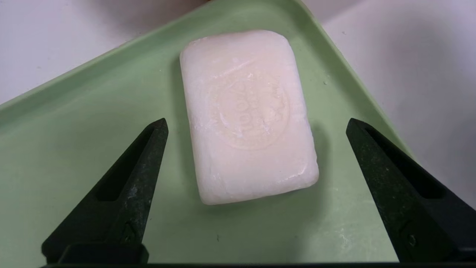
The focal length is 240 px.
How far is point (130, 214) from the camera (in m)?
0.077
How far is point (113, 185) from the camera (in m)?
0.080
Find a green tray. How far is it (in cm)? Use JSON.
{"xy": [74, 149], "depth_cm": 13.6}
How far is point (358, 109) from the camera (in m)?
0.146
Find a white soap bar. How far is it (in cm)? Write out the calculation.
Position in the image: (247, 115)
Edges: (234, 32), (261, 197)
Size in pixels = sqrt((261 - 234)**2 + (197 - 32)**2) = 167 px
Real size ~ 8.4 cm
Distance from the camera = focal length * real size / size in pixels = 240 * 8.4 / 167 = 12.1 cm
